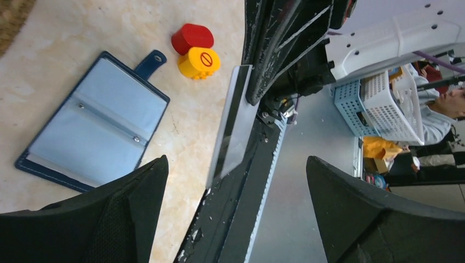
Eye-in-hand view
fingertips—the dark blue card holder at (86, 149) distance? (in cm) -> roughly 18.8 cm
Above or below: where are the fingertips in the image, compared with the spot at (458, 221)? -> above
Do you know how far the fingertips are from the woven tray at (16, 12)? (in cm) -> roughly 22.6 cm
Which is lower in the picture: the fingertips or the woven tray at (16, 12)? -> the fingertips
